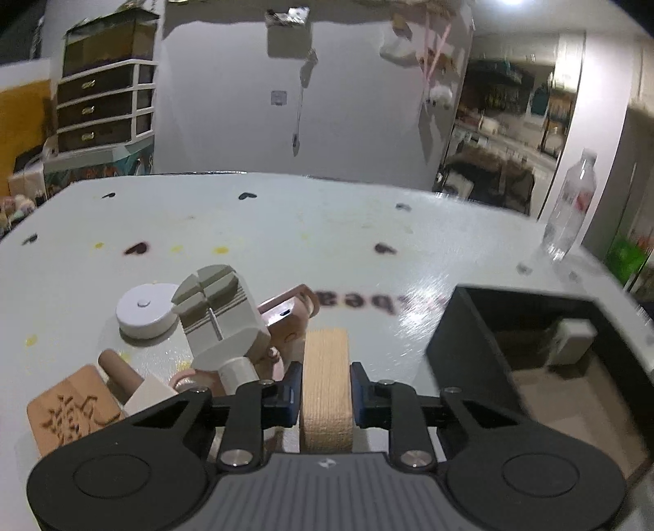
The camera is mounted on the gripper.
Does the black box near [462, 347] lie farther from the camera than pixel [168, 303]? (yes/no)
No
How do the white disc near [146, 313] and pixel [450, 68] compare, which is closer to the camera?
The white disc near [146, 313]
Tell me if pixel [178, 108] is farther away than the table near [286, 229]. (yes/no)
Yes
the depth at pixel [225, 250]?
31 centimetres
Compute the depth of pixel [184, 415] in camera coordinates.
8 centimetres
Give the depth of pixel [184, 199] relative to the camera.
40 centimetres
